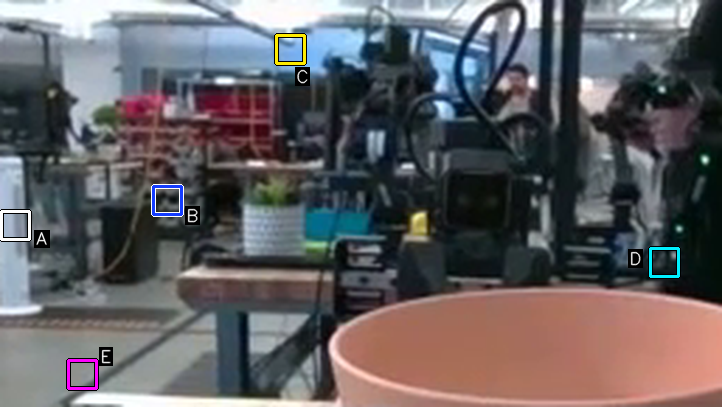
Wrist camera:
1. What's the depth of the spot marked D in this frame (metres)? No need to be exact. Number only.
1.8
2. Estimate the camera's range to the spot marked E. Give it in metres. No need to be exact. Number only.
4.2
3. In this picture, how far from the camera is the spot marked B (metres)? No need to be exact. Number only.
6.2
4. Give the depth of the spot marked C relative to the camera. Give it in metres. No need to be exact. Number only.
5.9
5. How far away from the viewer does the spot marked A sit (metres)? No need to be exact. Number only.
5.6
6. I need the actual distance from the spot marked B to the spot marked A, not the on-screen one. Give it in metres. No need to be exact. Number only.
1.0
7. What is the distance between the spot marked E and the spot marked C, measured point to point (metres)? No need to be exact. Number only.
2.5
